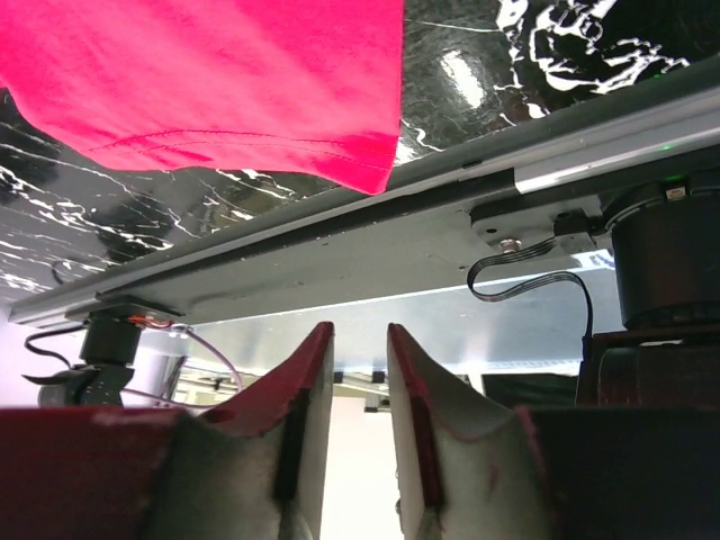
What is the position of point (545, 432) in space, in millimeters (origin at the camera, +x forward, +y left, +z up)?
(33, -14, -12)

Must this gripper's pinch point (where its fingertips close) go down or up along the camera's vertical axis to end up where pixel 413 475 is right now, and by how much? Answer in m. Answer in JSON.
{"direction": "down", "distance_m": 0.019}

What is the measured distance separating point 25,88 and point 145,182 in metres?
0.09

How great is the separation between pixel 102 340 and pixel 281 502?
1.886 ft

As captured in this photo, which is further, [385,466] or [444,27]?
[385,466]

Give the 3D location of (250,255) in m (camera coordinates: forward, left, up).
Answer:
(0.357, 0.093, 0.015)

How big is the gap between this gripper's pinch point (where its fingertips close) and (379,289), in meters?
0.25

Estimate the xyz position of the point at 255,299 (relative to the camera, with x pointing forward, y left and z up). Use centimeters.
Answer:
(46.3, 11.4, -2.6)

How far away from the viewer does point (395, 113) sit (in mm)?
184

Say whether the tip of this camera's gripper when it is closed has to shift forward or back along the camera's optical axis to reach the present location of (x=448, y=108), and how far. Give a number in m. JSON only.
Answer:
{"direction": "forward", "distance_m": 0.034}

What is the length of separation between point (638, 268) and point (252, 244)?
0.26 m

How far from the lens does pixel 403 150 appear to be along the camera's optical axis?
0.696 ft

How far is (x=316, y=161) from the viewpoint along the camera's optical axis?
0.21m

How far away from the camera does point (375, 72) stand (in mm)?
165

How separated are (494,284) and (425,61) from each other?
0.756 ft

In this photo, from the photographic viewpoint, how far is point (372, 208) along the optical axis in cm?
28.3

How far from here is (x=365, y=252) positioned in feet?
1.07

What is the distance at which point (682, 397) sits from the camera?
0.509 feet

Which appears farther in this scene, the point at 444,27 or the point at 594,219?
the point at 594,219

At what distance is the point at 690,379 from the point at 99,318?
0.60 m

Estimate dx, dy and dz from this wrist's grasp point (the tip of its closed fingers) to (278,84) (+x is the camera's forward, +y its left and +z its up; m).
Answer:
(0.025, 0.032, 0.095)

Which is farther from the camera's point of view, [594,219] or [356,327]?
[356,327]

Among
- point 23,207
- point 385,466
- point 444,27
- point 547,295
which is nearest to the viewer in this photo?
point 444,27

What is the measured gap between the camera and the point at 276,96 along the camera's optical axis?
0.591 ft

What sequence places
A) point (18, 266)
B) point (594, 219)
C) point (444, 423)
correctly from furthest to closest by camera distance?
point (18, 266)
point (594, 219)
point (444, 423)

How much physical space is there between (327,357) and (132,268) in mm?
358

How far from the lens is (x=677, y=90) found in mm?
180
